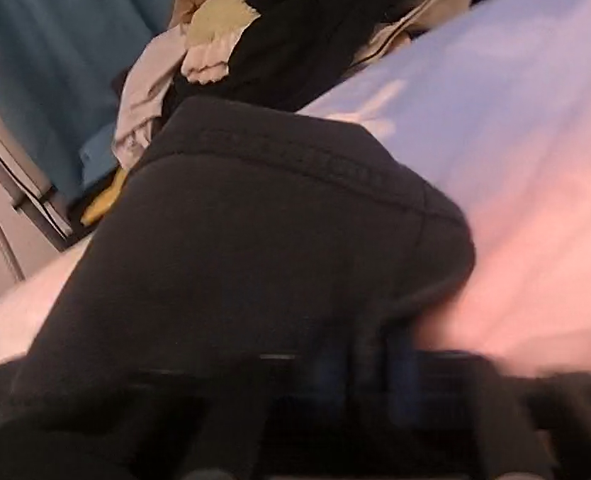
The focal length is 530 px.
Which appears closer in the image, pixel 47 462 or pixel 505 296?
pixel 47 462

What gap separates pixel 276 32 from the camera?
73.0 cm

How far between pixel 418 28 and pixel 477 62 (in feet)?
1.88

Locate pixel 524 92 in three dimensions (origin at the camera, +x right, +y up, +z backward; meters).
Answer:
(0.096, 0.062, -0.202)

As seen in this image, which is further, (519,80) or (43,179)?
(43,179)

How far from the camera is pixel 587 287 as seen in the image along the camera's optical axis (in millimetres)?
131

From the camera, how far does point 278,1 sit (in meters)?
0.79

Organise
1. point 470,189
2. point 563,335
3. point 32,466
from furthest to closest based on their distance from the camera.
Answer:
point 470,189 → point 563,335 → point 32,466

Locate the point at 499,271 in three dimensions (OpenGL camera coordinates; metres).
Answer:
(0.060, -0.010, -0.148)

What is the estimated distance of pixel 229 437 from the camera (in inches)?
2.72

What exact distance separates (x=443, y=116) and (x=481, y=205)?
0.07 metres

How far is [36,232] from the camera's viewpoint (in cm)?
148.6

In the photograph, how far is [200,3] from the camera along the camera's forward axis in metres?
1.02

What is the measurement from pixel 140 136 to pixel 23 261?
0.88 meters

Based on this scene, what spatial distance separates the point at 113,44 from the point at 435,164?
1.21m

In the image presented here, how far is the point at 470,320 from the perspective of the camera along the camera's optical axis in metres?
0.14

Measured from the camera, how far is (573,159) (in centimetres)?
16.2

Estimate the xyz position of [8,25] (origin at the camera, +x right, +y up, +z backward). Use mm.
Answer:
(-732, 508, -1098)

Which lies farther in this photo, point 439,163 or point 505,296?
point 439,163

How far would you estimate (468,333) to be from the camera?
0.14 m

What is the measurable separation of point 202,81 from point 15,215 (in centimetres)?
96.0

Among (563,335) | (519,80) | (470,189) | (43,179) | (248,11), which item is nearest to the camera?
(563,335)

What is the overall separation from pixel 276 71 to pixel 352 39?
0.13 metres
